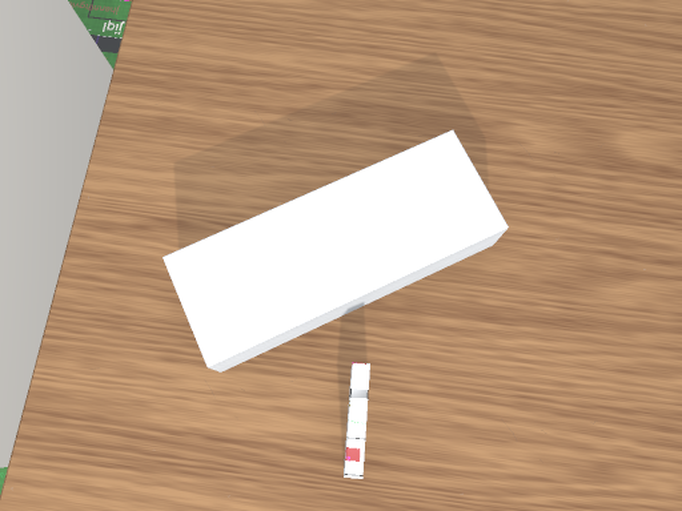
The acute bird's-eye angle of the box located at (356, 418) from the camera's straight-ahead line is 5°.
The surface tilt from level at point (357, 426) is 1°.
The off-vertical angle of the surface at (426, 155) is 90°.
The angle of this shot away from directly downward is 15°.
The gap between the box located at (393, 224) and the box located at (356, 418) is 0.036 metres.
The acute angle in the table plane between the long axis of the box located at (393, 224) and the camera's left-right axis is 25°.
